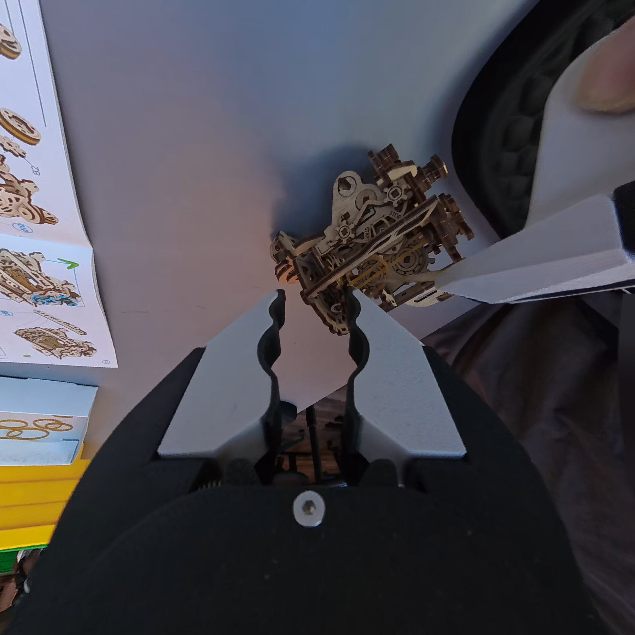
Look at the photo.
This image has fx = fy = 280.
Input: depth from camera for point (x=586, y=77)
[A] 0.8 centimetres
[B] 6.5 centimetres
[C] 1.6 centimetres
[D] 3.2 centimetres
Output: [B]
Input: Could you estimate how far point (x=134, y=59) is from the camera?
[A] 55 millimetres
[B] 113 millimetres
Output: [B]
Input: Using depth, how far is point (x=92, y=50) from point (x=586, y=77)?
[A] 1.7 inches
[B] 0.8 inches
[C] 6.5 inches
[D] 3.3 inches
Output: [C]
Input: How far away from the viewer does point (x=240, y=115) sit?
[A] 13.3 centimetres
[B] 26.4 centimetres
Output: [A]
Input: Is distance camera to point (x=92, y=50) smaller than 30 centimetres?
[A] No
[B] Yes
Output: [B]
